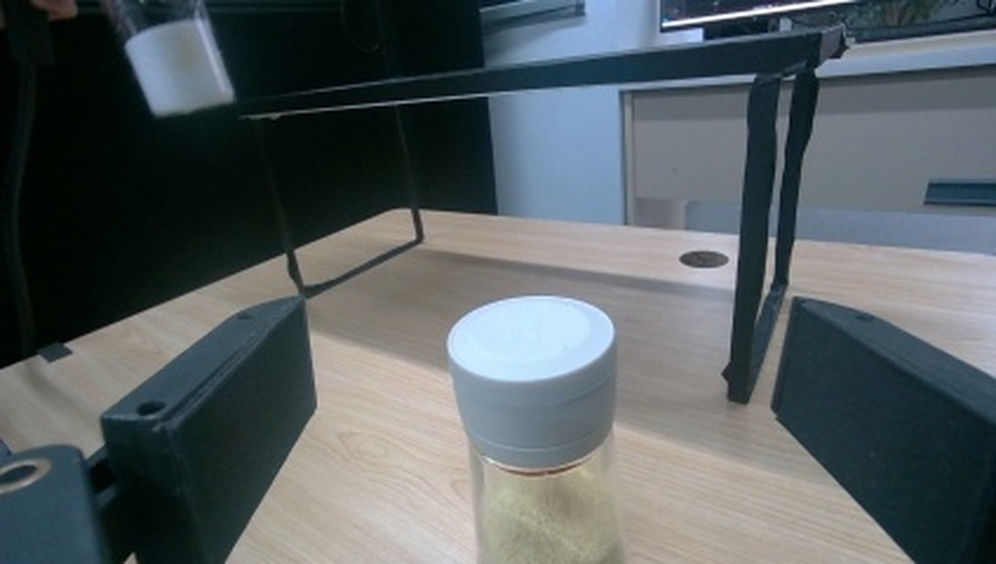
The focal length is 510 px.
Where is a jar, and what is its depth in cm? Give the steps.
Pixel: (529, 346)
Edge pixels: (467, 434), (610, 428)
Size in the image = √((610 − 467)² + (434 − 428)²) = 143 px
Actual size ≈ 5.8 cm
Distance = focal length × actual size / size in the image = 510 × 5.8 / 143 = 20.7 cm
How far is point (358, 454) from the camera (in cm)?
38.4
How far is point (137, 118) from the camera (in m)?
1.208
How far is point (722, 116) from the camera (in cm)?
161.8
